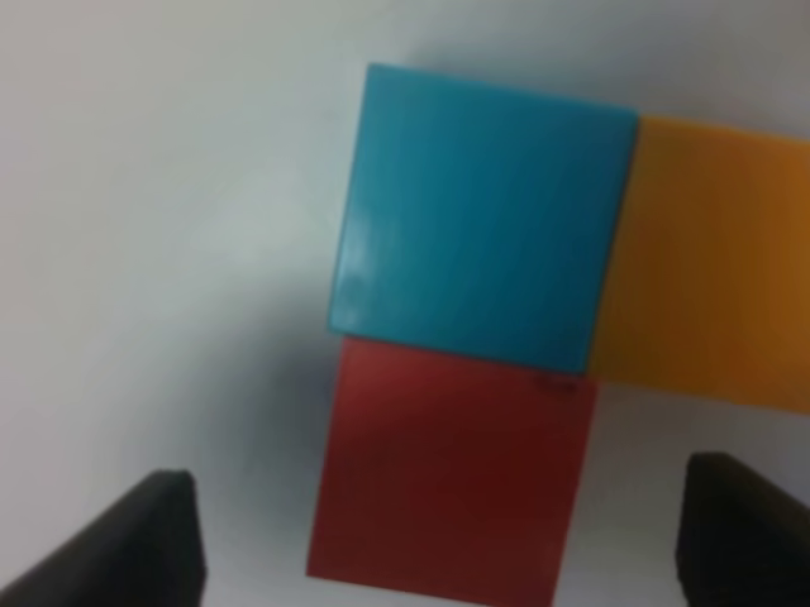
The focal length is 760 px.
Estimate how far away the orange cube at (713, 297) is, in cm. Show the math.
True size ≈ 4.1 cm
Edge pixels: (698, 394), (741, 131)
Apparent size = √((741 − 698)² + (394 − 131)²) = 266 px
Depth = focal length × true size / apparent size = 760 × 4.1 / 266 = 11.7 cm
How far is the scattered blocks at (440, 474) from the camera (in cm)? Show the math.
True size ≈ 4.0 cm
Edge pixels: (326, 455), (575, 498)
Apparent size = √((575 − 326)² + (498 − 455)²) = 253 px
Depth = focal length × true size / apparent size = 760 × 4.0 / 253 = 12.0 cm
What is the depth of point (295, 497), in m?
0.166
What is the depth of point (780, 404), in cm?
12.2
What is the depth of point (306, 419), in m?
0.164
